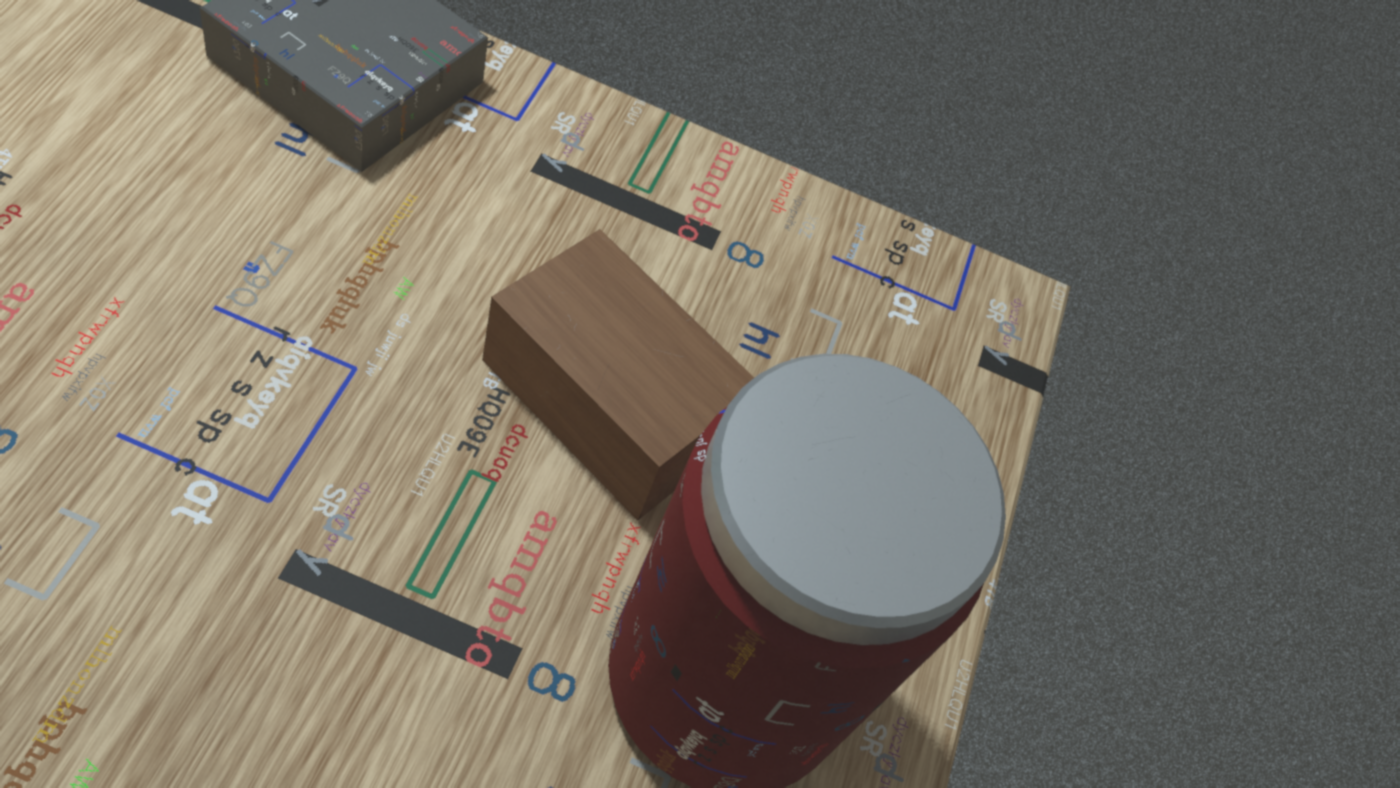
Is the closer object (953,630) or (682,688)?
(953,630)

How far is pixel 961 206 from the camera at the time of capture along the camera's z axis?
1806 millimetres

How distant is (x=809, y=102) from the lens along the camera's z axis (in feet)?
6.065

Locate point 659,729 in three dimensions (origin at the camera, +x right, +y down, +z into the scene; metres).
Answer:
(-0.012, 0.102, 0.395)

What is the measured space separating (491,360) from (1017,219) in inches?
57.18

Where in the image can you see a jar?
[803,570]

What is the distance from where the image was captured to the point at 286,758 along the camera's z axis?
0.397 m

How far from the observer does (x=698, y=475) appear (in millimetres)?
332

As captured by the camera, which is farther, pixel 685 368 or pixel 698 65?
pixel 698 65

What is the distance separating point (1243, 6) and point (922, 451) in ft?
7.113

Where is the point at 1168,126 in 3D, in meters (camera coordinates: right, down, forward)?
(0.719, -0.411, 1.994)

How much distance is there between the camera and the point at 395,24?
530 mm

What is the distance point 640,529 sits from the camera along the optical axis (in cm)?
46.5

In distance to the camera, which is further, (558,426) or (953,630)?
(558,426)

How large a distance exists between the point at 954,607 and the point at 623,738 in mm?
154

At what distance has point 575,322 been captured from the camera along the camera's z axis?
0.455 m

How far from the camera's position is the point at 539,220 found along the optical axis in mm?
528

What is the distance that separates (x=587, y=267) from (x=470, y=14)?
4.706 ft
